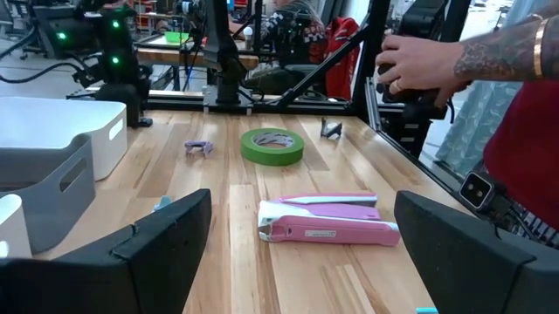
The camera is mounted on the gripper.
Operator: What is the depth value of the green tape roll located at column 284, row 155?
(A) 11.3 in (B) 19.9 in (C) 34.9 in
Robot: B
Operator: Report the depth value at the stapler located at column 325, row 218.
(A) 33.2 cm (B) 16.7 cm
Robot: A
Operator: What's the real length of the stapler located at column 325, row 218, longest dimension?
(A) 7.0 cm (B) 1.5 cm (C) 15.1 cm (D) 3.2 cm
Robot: C
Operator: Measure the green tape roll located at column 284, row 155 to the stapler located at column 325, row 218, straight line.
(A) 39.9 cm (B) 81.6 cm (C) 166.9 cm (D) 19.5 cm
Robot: D
